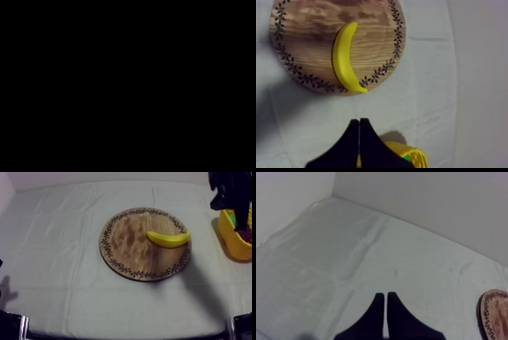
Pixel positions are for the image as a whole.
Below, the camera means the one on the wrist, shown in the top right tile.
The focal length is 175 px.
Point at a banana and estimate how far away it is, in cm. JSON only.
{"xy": [343, 58], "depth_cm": 31.2}
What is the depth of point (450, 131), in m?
0.53
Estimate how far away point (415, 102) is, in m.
0.45
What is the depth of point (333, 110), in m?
0.35
